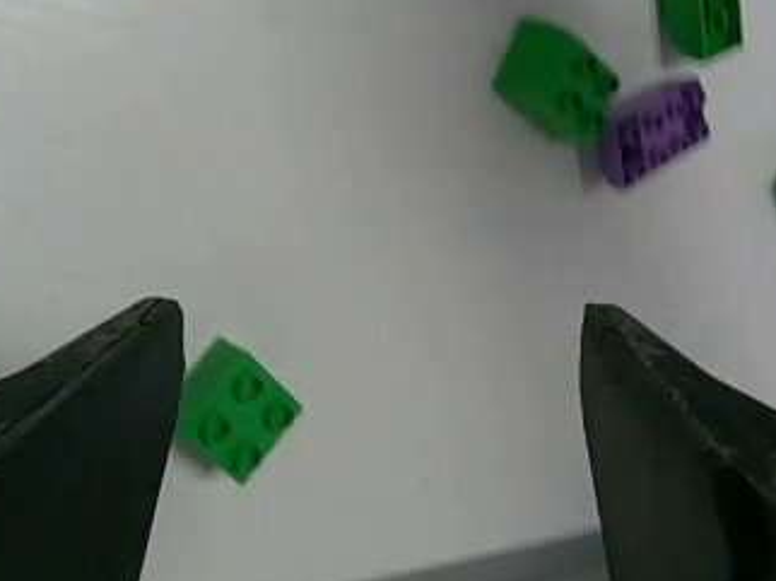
Suppose the camera were aimed squarely at the purple lego at x=656, y=124. Which way, left or right, should it pan to center the green lego at x=239, y=411?
(A) right
(B) left
(B)
To decrease the gap between the green lego at x=239, y=411 and the purple lego at x=656, y=124 by moving only the green lego at x=239, y=411, do I sweep it right or left in the image?
(A) left
(B) right
(B)
With y pointing up, when moving the mouse from the purple lego at x=656, y=124 to the green lego at x=239, y=411, is the vertical offset negative or positive?
(A) positive
(B) negative
(B)
